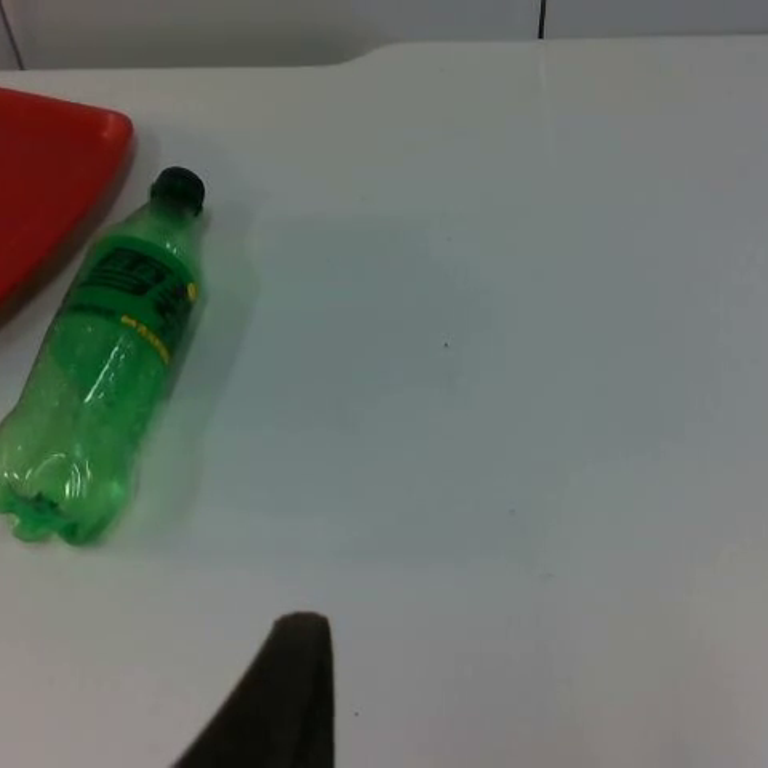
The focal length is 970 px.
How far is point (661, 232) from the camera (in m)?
0.588
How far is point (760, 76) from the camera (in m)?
0.690
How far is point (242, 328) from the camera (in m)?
0.549
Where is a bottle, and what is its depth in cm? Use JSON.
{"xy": [60, 460], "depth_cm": 44.0}
